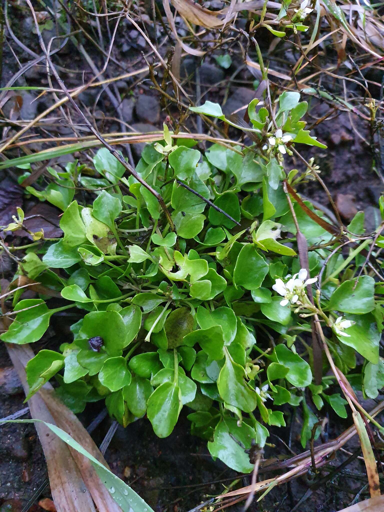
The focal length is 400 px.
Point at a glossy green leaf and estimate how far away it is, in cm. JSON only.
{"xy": [235, 386], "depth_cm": 14.8}
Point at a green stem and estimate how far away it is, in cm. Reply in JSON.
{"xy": [347, 260], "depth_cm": 17.4}
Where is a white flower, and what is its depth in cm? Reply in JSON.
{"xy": [293, 287], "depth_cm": 14.0}
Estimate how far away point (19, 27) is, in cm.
23.1
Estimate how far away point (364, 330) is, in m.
0.162
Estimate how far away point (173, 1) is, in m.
0.181
